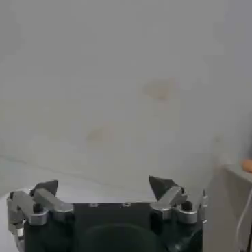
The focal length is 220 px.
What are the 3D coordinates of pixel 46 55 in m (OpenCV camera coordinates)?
(-0.234, -0.208, 0.637)

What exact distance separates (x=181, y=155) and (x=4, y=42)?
62.9 centimetres

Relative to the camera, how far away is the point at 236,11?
669 mm

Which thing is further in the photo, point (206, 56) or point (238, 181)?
point (206, 56)

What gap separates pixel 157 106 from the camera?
67.9cm

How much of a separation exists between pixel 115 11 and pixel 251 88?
448 mm

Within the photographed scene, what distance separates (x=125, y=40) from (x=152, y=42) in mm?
79

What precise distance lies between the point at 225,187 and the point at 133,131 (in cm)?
31.6

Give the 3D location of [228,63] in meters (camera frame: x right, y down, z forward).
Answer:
(0.288, -0.178, 0.683)

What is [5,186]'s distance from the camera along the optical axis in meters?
0.482

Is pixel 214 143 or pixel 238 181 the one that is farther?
pixel 214 143

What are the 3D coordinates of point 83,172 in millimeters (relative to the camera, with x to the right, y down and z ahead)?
(-131, 143, 679)

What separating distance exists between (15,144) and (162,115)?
45.3 centimetres

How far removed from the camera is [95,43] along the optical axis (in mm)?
646

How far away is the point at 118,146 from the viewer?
68.1 cm

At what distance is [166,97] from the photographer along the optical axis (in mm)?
679

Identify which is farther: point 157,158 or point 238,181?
point 157,158

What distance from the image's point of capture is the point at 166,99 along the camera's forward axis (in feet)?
2.228

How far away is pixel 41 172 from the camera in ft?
2.060

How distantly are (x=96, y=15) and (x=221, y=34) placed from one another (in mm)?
357

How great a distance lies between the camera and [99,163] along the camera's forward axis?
0.681 metres
